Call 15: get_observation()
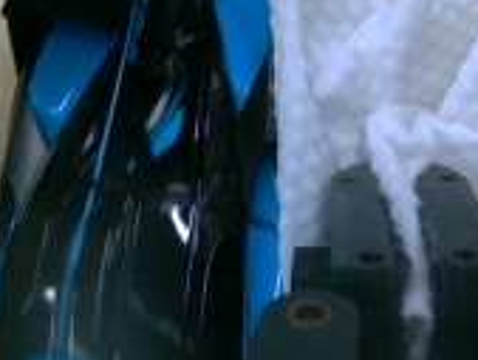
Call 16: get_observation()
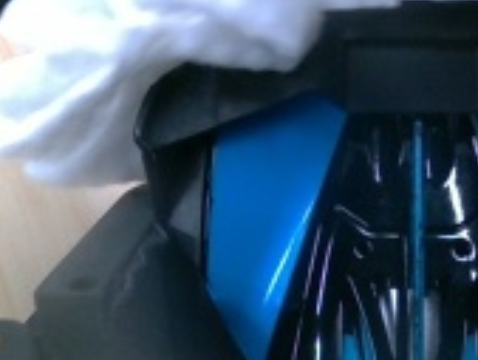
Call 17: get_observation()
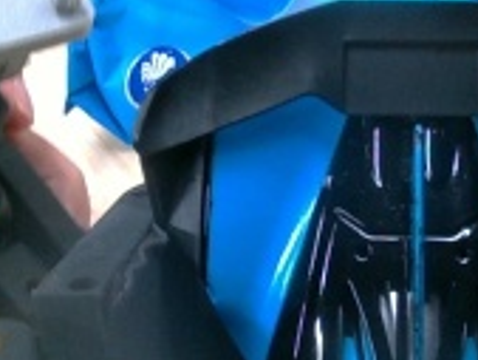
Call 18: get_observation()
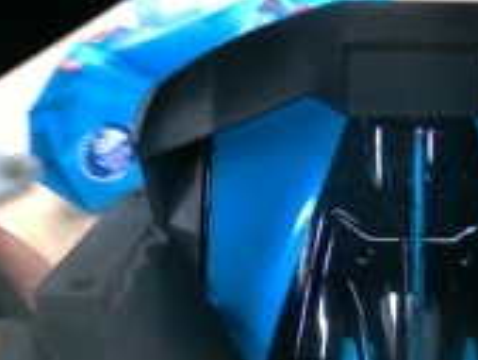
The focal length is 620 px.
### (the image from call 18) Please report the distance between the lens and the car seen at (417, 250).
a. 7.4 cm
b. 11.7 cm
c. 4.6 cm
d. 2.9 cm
a.

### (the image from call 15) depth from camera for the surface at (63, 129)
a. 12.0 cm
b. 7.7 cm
a.

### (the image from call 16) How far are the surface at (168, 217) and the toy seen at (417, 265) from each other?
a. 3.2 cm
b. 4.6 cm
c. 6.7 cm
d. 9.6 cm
a.

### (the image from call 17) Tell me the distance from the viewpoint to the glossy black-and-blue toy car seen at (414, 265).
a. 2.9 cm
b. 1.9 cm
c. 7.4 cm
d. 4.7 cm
c.

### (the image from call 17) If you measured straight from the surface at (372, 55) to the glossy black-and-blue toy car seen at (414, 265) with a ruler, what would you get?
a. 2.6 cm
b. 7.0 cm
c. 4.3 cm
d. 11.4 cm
a.

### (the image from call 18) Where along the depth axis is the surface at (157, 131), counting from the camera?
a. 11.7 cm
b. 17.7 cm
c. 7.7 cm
c.

